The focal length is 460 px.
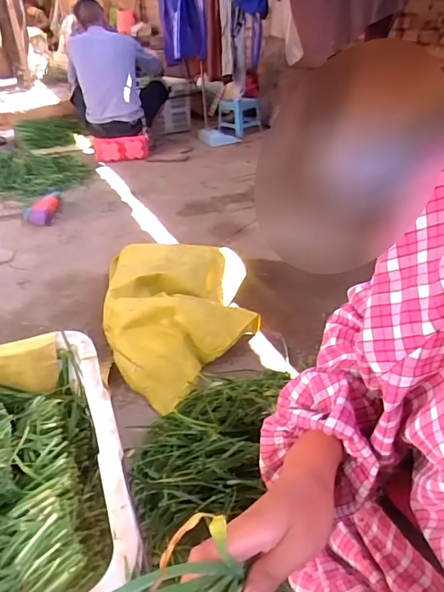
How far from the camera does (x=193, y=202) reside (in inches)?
90.64

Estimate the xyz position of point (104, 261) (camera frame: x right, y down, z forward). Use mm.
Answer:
(-467, -138, 1824)

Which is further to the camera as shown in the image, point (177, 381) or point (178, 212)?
point (178, 212)

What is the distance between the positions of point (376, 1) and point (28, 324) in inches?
68.53

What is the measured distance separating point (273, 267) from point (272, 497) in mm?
1445

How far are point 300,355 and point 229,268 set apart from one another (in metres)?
0.389

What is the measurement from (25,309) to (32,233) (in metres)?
0.607

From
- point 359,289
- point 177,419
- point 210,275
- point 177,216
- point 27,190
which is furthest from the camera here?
point 27,190

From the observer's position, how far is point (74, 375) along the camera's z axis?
2.700 feet

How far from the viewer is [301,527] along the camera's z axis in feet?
0.911

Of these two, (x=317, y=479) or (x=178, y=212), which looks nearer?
(x=317, y=479)

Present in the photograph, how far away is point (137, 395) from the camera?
46.17 inches

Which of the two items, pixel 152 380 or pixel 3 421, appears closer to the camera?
pixel 3 421

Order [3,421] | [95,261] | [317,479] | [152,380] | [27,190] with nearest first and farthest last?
[317,479], [3,421], [152,380], [95,261], [27,190]

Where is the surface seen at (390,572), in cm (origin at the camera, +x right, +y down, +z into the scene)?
(12.5, 20.4, 34.1)

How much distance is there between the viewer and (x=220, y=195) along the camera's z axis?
2345mm

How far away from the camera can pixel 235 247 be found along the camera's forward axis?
1.850 metres

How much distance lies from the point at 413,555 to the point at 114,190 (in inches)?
98.20

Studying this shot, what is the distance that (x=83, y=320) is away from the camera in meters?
1.526

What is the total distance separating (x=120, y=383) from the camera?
48.70 inches

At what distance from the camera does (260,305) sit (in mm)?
1464

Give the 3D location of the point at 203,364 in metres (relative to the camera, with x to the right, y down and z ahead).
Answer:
(-0.051, 0.184, 1.237)

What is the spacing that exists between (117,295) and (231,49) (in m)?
1.808
